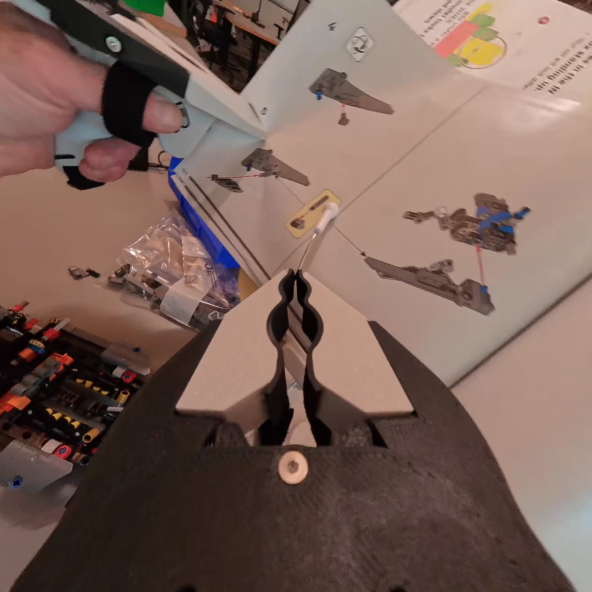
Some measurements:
Query: Compute the depth of pixel <510, 248> in camera coordinates. I need it in cm.
Result: About 13.0 centimeters.
Query: What is the distance between the camera and pixel <472, 197>? I need it in cm.
Result: Roughly 14.3 centimeters from the viewpoint.
Query: How far apart are pixel <300, 319> and pixel <384, 64> in real space, point to point? I need it in cm.
Result: My estimate is 18.6 centimeters.
Query: What distance separates pixel <510, 248> from pixel <215, 107>? I need it in cm.
Result: Around 19.7 centimeters, point to point.
Query: depth from camera for pixel <300, 319>
I need it in cm.
Result: 15.9 centimeters.
Query: Estimate the camera's range to pixel <31, 145>. I need it in cm.
Result: The depth is 16.3 centimeters.
Query: Given 30 centimeters, is pixel <215, 107> nearer the camera than that? Return a boolean.
Result: True
Query: Report the point-to-point distance between pixel <472, 197> and pixel <31, 145>. I need it in cm.
Result: Around 27.9 centimeters.
